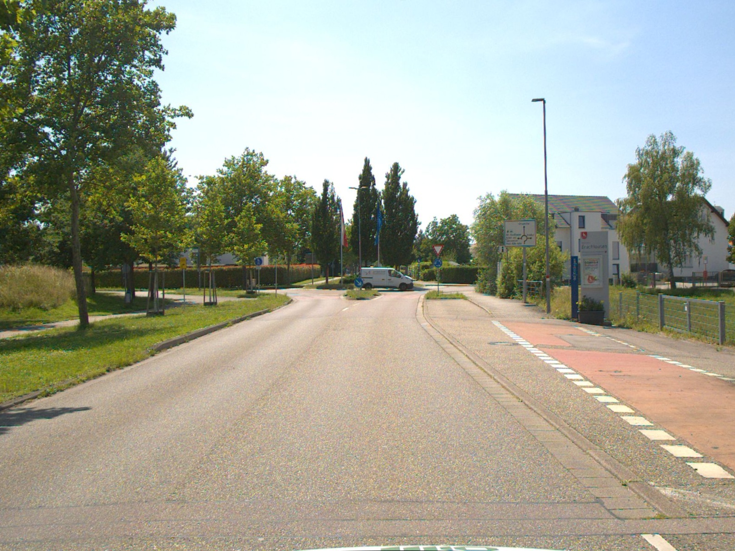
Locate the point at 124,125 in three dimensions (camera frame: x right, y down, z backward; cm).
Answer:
(-812, -481, -2521)

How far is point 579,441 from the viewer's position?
6870 mm

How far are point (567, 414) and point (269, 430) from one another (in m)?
3.18

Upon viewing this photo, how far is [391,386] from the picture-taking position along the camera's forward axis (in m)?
10.3

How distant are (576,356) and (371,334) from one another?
6270 millimetres

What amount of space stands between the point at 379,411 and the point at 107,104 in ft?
65.8

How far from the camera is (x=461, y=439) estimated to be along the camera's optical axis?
22.7 ft

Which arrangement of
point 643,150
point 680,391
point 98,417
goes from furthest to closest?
point 643,150
point 680,391
point 98,417

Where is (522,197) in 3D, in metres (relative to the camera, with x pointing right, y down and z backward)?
(10.74, -5.16, -50.78)

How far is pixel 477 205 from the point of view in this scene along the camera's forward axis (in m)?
51.0

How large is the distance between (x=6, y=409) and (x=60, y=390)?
61.8 inches

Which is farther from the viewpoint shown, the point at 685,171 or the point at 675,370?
the point at 685,171

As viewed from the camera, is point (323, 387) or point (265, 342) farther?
point (265, 342)

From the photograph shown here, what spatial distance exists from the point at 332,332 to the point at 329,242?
53.3 metres

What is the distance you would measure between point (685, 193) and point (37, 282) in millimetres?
55034

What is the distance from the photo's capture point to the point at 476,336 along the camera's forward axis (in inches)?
729

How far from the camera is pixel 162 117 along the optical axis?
27.6 metres

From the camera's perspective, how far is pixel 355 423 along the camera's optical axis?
768 cm

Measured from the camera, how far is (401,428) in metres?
7.39

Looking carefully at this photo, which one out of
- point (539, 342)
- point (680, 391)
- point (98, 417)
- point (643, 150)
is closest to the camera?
point (98, 417)

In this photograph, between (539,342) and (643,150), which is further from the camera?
(643,150)

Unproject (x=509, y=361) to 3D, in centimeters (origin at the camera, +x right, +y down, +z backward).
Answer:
(251, 145, -1303)

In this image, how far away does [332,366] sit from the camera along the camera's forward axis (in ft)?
41.7
